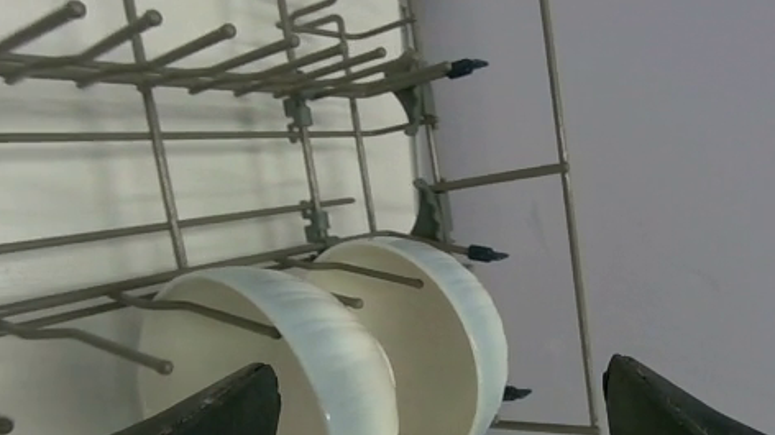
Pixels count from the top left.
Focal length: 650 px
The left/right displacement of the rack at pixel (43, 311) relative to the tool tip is 157 mm left.
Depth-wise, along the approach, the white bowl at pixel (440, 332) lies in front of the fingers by 90 mm.
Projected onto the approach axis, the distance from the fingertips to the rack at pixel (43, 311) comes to 72 mm.
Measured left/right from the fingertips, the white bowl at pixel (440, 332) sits 5 mm left.
